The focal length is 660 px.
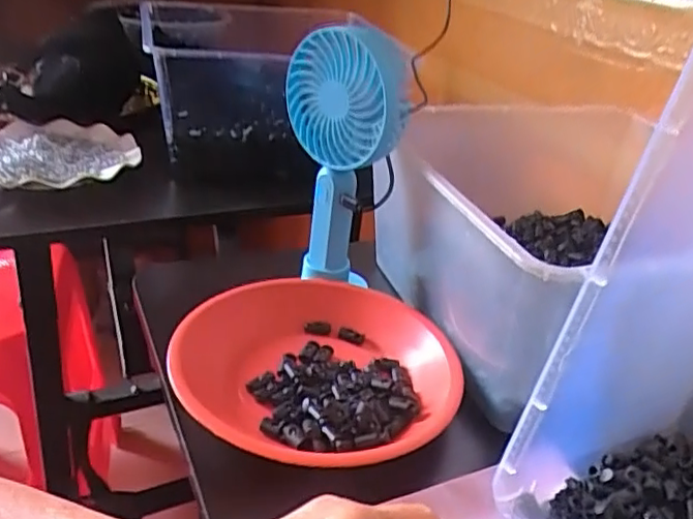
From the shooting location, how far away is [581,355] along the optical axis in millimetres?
351

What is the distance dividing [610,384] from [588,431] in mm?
33

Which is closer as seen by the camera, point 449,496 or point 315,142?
point 449,496

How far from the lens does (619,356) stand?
0.375 m

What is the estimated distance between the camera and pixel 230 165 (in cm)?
76.6

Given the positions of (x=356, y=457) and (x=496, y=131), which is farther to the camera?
(x=496, y=131)

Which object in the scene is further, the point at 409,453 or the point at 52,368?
the point at 52,368

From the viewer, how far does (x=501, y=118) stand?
25.26 inches

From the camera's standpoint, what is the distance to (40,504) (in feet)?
1.001

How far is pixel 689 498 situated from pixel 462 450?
132 mm

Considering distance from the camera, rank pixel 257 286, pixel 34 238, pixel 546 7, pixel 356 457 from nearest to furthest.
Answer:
pixel 356 457 < pixel 257 286 < pixel 34 238 < pixel 546 7

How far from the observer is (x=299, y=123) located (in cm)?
52.1

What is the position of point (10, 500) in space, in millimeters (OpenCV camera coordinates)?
(-155, 112, 305)

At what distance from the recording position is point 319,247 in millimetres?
558

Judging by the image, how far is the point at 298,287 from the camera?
52.8cm

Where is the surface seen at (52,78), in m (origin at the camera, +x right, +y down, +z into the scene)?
(-0.409, -0.252, 0.916)

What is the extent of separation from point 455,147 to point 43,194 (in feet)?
1.383

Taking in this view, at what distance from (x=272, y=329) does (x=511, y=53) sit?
608mm

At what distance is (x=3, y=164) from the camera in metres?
0.652

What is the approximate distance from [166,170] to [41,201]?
133 millimetres

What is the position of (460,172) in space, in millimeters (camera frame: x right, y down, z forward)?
(123, -94, 707)

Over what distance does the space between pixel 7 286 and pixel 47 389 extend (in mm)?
281

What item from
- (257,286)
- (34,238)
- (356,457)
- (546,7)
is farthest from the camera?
(546,7)
